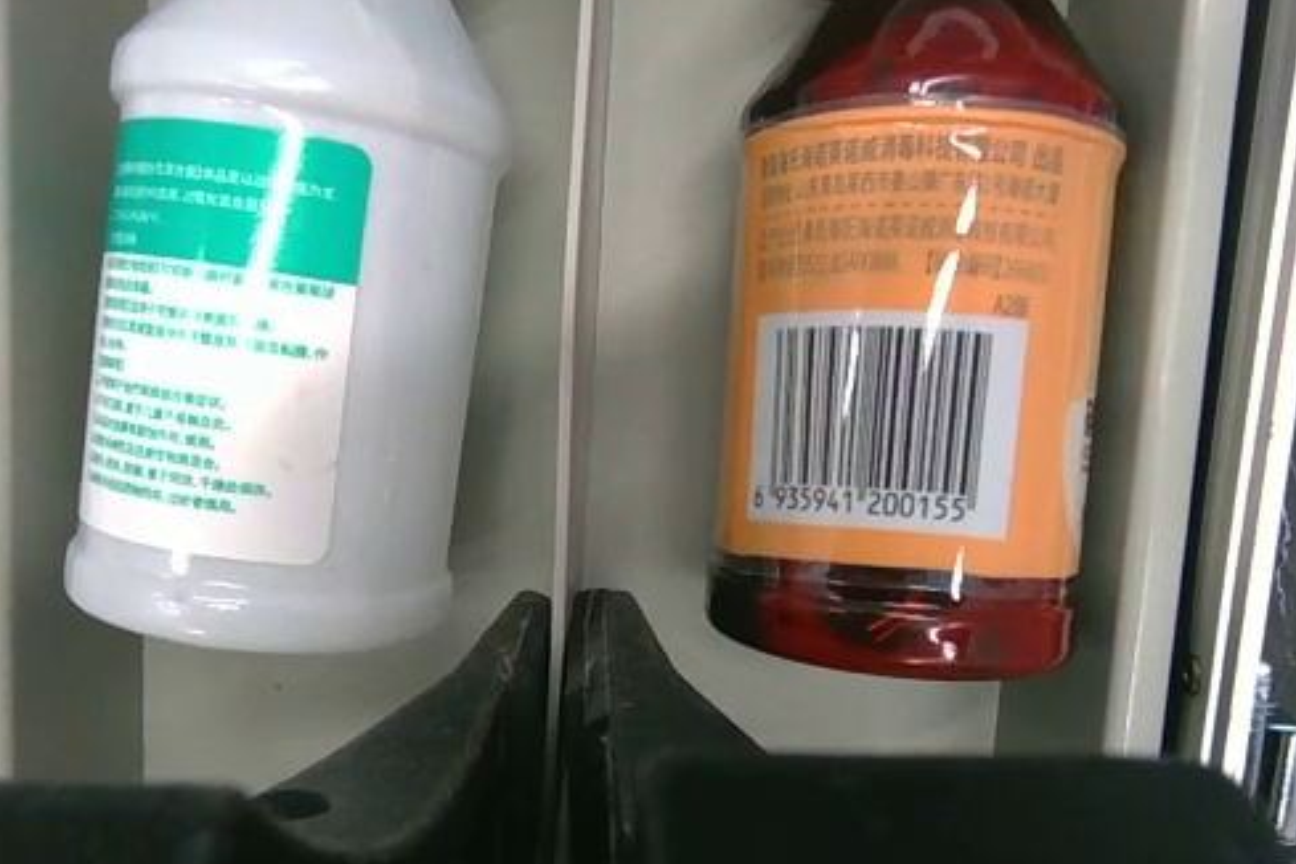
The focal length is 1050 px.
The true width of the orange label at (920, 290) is 4.2 centimetres.
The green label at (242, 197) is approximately 1.5 centimetres in width.
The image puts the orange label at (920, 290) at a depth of 11.4 centimetres.
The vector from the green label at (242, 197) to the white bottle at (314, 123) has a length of 1.1 centimetres.
